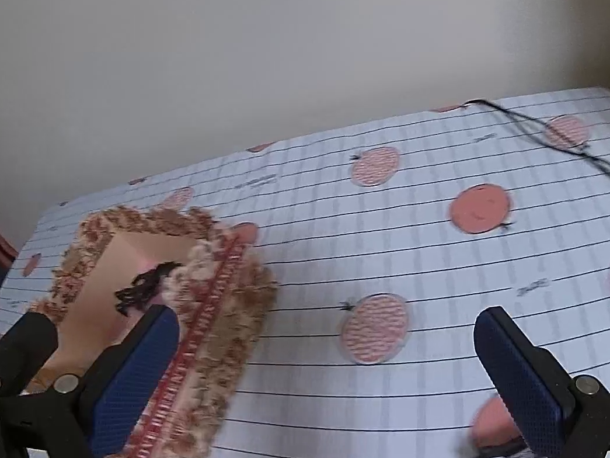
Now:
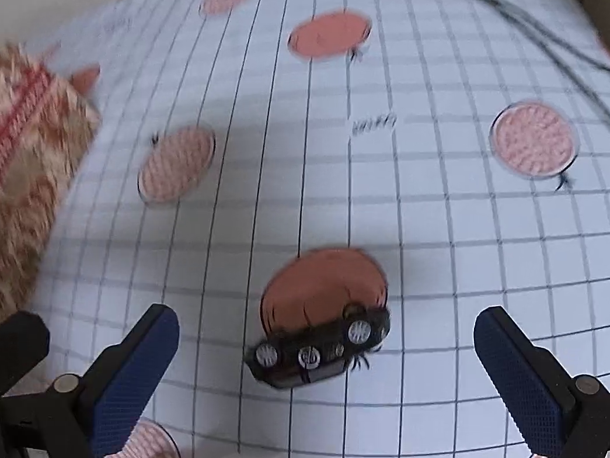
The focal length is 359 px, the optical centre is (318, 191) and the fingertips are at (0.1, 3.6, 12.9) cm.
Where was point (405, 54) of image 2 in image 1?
[542, 221]
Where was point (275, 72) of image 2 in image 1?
[446, 246]
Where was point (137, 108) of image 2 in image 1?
[318, 274]
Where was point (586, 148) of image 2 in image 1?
out of view
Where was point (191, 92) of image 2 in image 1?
[372, 262]
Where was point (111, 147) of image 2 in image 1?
[299, 310]
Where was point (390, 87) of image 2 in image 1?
[537, 253]
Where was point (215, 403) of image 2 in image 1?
out of view
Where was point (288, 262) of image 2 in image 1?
[487, 398]
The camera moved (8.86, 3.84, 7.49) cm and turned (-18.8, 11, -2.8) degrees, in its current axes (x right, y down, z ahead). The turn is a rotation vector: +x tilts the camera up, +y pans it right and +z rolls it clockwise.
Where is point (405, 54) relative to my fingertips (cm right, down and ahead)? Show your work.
Same point in image 1: (542, 221)
Lens distortion: too large to triangulate
Depth by eye ≈ 24.2 cm
Right of the camera ≈ 6.3 cm
Down from the camera ≈ -10.0 cm
From the fingertips = (right, down, depth) - fingertips = (6.3, -10.0, 24.2) - (0.1, 3.6, 12.9) = (6.2, -13.6, 11.3) cm
Between the fingers? no
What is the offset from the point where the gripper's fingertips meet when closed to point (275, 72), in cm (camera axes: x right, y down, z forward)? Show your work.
Same point in image 1: (446, 246)
Lens distortion: too large to triangulate
Depth by eye ≈ 25.9 cm
Right of the camera ≈ -3.3 cm
Down from the camera ≈ -9.0 cm
From the fingertips = (right, down, depth) - fingertips = (-3.3, -9.0, 25.9) - (0.1, 3.6, 12.9) = (-3.4, -12.6, 13.0) cm
Between the fingers? no
